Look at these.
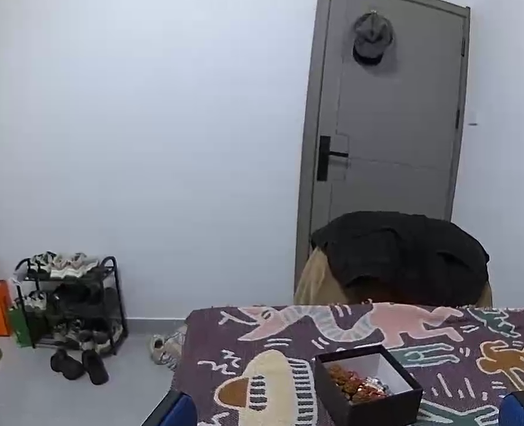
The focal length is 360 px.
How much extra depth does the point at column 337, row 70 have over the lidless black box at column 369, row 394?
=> approx. 1.39 m
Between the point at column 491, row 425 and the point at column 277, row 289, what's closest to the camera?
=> the point at column 491, row 425
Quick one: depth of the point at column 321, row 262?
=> approx. 0.89 m
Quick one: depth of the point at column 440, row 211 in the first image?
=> approx. 1.90 m
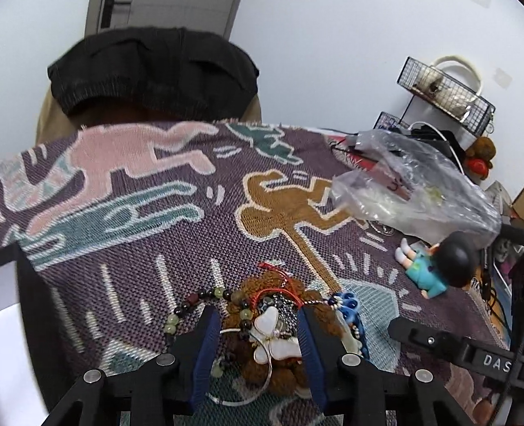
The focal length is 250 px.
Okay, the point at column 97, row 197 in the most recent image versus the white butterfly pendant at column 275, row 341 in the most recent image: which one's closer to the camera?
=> the white butterfly pendant at column 275, row 341 in the most recent image
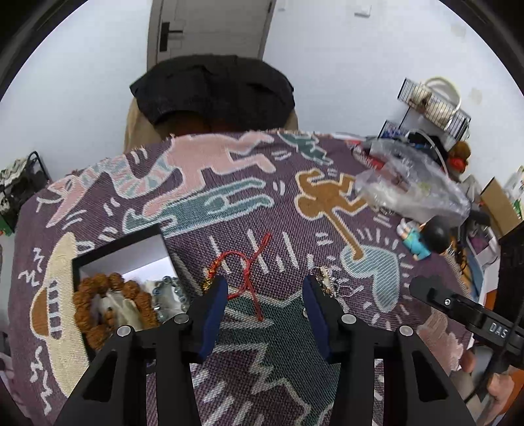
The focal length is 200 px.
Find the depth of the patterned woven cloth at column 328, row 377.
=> approx. 0.16 m
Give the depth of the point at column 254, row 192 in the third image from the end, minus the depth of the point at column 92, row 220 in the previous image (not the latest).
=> 1.69 m
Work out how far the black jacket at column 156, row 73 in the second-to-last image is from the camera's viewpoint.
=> approx. 0.43 m
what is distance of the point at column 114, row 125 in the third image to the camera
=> approx. 1.04 m
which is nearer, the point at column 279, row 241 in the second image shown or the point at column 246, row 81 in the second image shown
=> the point at column 279, row 241 in the second image shown
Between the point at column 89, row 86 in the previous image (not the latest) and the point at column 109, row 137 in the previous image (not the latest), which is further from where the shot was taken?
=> the point at column 89, row 86 in the previous image (not the latest)
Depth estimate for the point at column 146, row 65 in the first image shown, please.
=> approx. 1.76 m
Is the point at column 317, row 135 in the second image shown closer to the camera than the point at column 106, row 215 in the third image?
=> no
